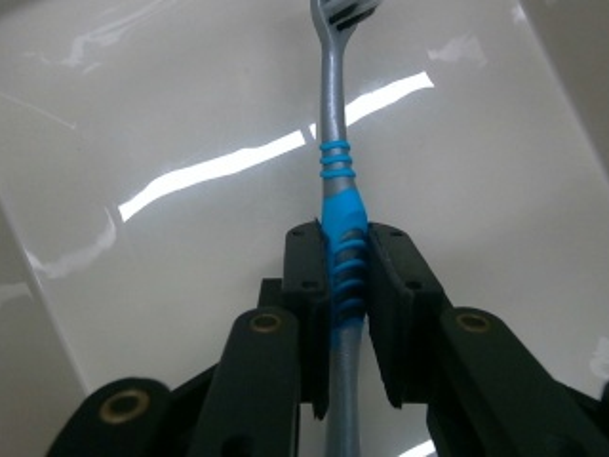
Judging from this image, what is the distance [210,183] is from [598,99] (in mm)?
117

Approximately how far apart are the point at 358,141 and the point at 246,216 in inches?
1.65

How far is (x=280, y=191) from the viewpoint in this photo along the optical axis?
128 mm

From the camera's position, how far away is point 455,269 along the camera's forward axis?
0.127 metres

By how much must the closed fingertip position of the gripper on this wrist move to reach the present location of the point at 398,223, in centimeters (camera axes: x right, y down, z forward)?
(1.8, -0.9, 1.4)

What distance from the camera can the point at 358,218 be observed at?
0.088 m

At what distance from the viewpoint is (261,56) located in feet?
0.425

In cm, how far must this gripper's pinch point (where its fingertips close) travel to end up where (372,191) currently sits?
2.6

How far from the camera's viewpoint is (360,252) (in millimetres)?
89

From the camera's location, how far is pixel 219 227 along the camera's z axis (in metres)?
0.128

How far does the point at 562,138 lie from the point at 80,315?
160mm

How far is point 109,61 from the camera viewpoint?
130 mm

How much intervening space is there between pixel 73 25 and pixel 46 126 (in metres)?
0.033

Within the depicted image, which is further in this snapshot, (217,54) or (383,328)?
(217,54)

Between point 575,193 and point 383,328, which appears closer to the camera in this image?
point 383,328

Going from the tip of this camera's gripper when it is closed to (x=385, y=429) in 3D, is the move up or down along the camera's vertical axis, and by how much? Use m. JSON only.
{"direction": "down", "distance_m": 0.053}

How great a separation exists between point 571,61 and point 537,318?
7.8cm

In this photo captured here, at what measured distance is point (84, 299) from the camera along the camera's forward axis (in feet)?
0.420

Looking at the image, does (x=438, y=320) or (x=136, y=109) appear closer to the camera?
(x=438, y=320)

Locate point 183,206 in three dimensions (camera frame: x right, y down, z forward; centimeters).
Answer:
(-3.7, -0.7, 12.8)

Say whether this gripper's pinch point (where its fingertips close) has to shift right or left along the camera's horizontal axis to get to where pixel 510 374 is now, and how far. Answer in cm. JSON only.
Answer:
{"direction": "right", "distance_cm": 1.7}

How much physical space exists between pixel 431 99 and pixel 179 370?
11.5cm

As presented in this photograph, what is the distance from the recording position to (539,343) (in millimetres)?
126

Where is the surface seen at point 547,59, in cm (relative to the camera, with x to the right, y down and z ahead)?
(7.6, -5.3, 12.8)

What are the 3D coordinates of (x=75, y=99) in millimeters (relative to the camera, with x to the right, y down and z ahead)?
(-72, -40, 130)
